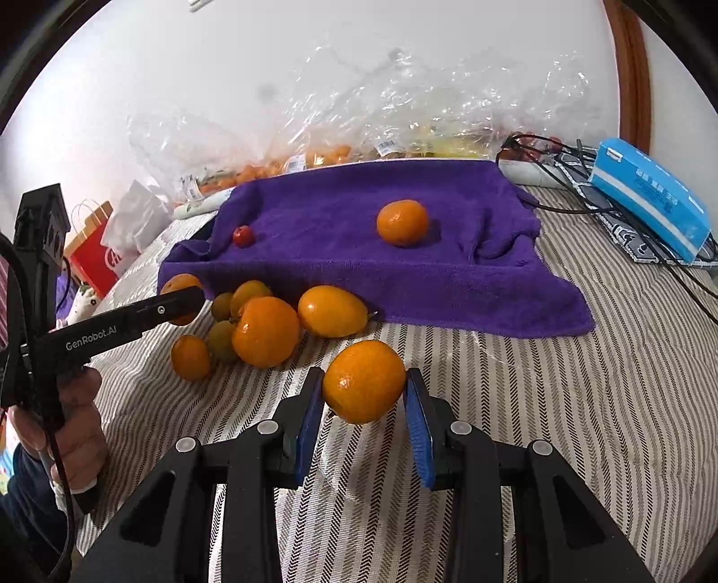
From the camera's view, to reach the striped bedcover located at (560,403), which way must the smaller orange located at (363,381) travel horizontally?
right
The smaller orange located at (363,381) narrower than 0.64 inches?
no
